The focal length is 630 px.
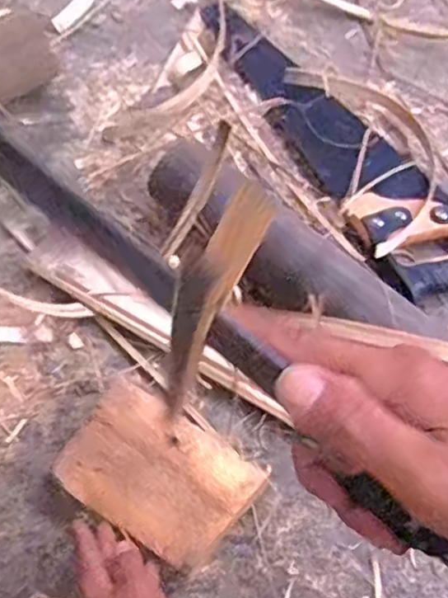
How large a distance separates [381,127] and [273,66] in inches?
5.67

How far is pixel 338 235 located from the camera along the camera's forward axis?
0.70 m

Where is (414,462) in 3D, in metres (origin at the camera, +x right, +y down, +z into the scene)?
(0.069, 0.059, 0.219)

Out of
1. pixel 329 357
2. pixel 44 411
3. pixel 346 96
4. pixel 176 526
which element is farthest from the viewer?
pixel 346 96

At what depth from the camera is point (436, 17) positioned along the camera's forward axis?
85.8 cm

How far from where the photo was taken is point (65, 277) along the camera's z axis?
66.8 cm

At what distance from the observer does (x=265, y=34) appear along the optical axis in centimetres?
84.3

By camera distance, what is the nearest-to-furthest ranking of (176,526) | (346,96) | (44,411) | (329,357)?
(329,357) < (176,526) < (44,411) < (346,96)

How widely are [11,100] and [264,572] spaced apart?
1.884 feet

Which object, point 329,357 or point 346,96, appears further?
point 346,96

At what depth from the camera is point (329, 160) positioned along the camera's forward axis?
0.75 m

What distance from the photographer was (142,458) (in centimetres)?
56.0

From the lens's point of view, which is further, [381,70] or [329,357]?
[381,70]

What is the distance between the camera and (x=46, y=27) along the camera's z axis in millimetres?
844

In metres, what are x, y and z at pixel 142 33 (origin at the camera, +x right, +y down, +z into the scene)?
(-0.093, -0.297, 0.848)

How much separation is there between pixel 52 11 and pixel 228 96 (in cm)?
23.6

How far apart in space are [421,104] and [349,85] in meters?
0.09

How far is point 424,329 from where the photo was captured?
592 millimetres

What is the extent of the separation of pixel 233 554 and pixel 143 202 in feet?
1.27

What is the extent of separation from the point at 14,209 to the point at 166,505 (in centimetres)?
37.4

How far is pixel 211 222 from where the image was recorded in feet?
2.15

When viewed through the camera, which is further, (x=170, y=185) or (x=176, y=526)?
(x=170, y=185)

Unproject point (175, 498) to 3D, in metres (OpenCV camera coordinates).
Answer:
(-0.044, 0.179, 0.542)
